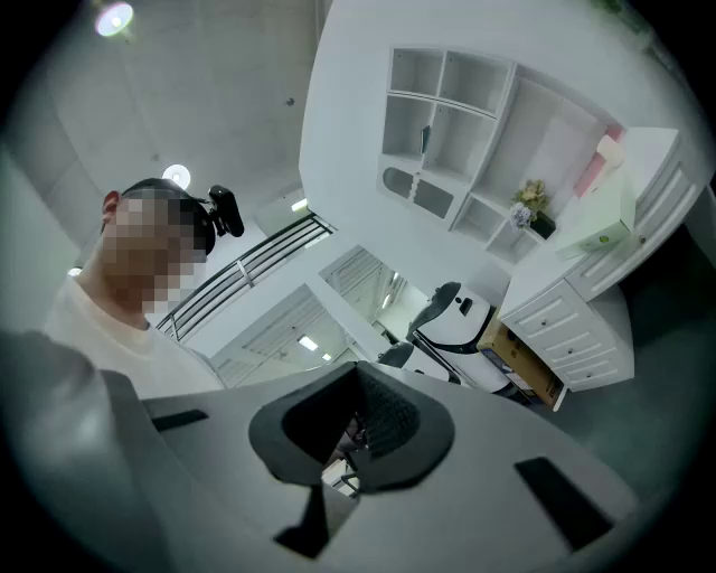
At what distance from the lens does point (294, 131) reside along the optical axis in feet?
8.657

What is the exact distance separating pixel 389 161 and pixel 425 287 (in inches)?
55.48

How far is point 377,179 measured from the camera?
1.166m

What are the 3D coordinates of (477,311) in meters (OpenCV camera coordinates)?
(0.886, 0.221, 1.120)

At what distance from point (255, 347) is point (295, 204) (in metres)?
3.118

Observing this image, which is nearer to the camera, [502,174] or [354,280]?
[502,174]

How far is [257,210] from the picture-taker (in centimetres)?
333.2

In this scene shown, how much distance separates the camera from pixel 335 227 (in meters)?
2.741

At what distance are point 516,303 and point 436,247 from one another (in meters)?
0.961

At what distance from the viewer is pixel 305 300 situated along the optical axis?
2.832 meters

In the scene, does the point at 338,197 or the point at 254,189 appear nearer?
the point at 338,197

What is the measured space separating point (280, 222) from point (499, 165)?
371.1 centimetres

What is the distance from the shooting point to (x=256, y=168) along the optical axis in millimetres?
2700

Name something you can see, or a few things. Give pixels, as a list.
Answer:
- pale box (597, 224)

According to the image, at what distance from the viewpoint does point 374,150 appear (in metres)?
1.258

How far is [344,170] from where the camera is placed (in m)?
1.694

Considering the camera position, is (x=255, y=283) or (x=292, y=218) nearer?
(x=255, y=283)

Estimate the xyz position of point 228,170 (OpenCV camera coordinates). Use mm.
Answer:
(-2404, -2061, 2345)
